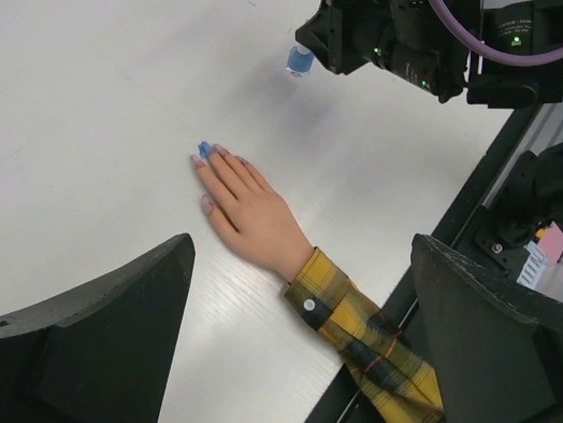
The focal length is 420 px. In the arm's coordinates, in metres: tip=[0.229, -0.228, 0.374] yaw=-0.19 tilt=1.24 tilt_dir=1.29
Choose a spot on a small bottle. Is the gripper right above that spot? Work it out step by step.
Small bottle: pixel (300, 60)
Going straight down, the gripper lands at: (221, 312)
Offset right in the image ≈ 0.071 m
Offset up in the image ≈ 0.301 m
Image right, in the arm's axes = (cos(yaw), sin(yaw)) = (cos(-0.19), sin(-0.19)) = (0.982, -0.189)
Image up, in the arm's axes = (-sin(yaw), cos(yaw)) = (0.189, 0.982)
Move = offset right × image right + offset up × image up = 0.071 × (0.982, -0.189) + 0.301 × (0.189, 0.982) = (0.127, 0.282) m
Goal = tip + move = (0.229, -0.228) + (0.127, 0.282) = (0.356, 0.054) m
Length of the move = √(0.127² + 0.282²) = 0.309 m
Lined up (within 0.02 m)? 0.309 ≥ 0.02, so no
